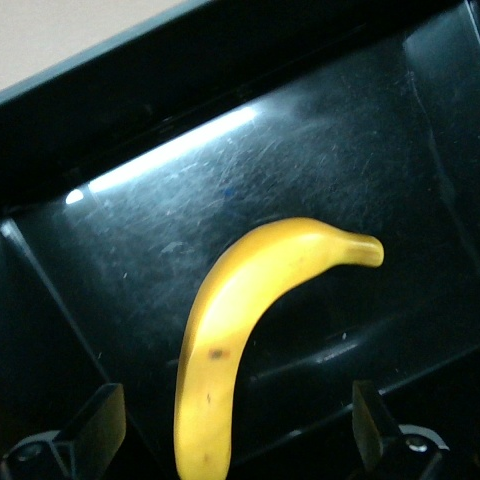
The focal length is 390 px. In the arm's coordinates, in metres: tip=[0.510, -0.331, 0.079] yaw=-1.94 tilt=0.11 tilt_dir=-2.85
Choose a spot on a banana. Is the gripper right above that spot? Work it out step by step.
Banana: pixel (287, 252)
Going straight down, the gripper lands at: (240, 343)
Gap right in the picture ≈ 0.027 m
Gap up in the picture ≈ 0.049 m
Picture right, in the arm's axes = (cos(yaw), sin(yaw)) = (cos(-1.94), sin(-1.94)) = (-0.361, -0.933)
Picture up, in the arm's axes = (-sin(yaw), cos(yaw)) = (0.933, -0.361)
Move = gap right * picture right + gap up * picture up = 0.027 * (-0.361, -0.933) + 0.049 * (0.933, -0.361) = (0.036, -0.043) m
Target = tip + move = (0.510, -0.331) + (0.036, -0.043) = (0.546, -0.374) m
Distance to move = sqrt(0.036^2 + (-0.043)^2) = 0.056 m
Lined up (within 0.02 m)? 0.056 >= 0.02, so no
